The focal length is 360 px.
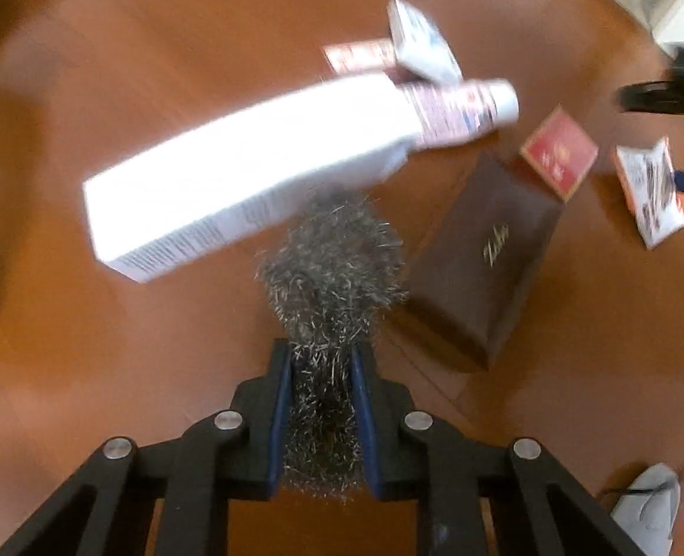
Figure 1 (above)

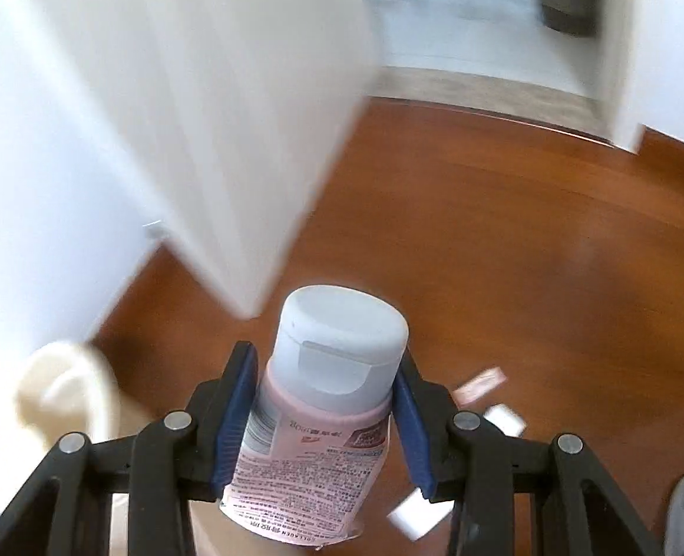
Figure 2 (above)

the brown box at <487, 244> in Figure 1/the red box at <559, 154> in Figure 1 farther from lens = the red box
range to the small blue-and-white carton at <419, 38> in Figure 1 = 0.248 m
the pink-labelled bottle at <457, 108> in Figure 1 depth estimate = 0.253 m
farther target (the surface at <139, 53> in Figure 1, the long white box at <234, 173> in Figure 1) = the surface at <139, 53> in Figure 1
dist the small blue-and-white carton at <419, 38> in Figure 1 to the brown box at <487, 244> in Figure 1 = 0.180 m
